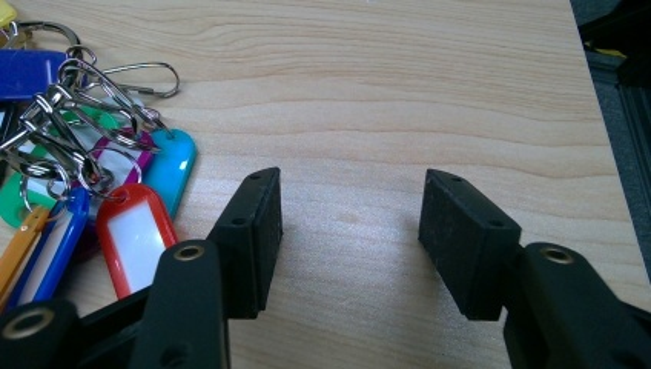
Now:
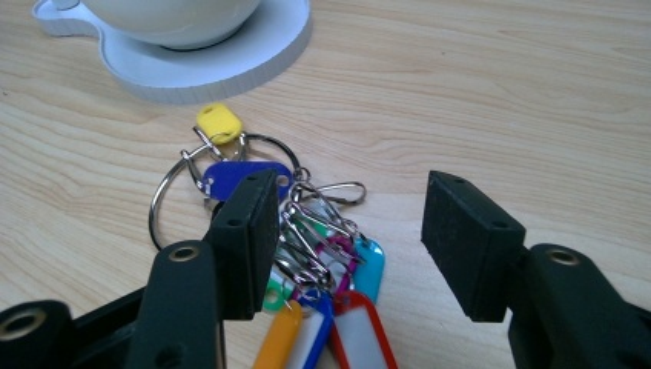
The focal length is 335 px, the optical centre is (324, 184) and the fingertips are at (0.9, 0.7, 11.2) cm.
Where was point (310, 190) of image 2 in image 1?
[90, 73]
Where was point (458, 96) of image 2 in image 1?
out of view
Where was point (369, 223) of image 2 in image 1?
[181, 114]
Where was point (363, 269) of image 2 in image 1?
[161, 164]
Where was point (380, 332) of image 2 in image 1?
[165, 232]
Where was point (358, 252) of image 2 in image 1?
[157, 144]
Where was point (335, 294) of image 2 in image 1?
[108, 191]
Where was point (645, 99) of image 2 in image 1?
out of view
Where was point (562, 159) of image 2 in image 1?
[420, 30]
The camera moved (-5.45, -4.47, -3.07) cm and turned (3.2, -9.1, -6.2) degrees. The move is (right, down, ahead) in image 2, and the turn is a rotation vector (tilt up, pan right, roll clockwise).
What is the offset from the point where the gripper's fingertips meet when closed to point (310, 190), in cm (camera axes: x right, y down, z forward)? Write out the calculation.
Match in image 1: (90, 73)
Lens distortion: small
Corrected for the turn = (90, 73) rotated by (-3.2, 9.1, 6.2) degrees = (175, 83)
Shift in x = 175 - 310 = -135 px
Pixels from centre = 175 - 324 = -149 px
Depth = (focal length * move right - pixels from centre * move ahead) / shift = (335 * (-5.45) - (-149) * (-3.07)) / (-135) = (-1825.75 - 457.43) / (-135) = -2283.18 / (-135) = 16.9 cm
Right of the camera = (x - centre x) * depth / focal length = (310 - 324) * 16.9 / 335 = -0.7 cm
Down from the camera = (y - centre y) * depth / focal length = (190 - 184) * 16.9 / 335 = 0.3 cm
From the fingertips = (right, down, depth) - fingertips = (-0.7, 0.3, 16.9) - (0.9, 0.7, 11.2) = (-1.6, -0.4, 5.7) cm
Would closing now pinch that exact spot? no
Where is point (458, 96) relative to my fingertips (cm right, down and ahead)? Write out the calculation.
Match in image 1: out of view, so can't triangulate
Estimated depth ≈ 21.8 cm
Right of the camera = (x - centre x) * depth / focal length = (458 - 324) * 21.8 / 335 = 8.7 cm
Down from the camera = (y - centre y) * depth / focal length = (96 - 184) * 21.8 / 335 = -5.7 cm
From the fingertips = (right, down, depth) - fingertips = (8.7, -5.7, 21.8) - (0.9, 0.7, 11.2) = (7.8, -6.4, 10.6) cm
Would closing now pinch that exact spot? no
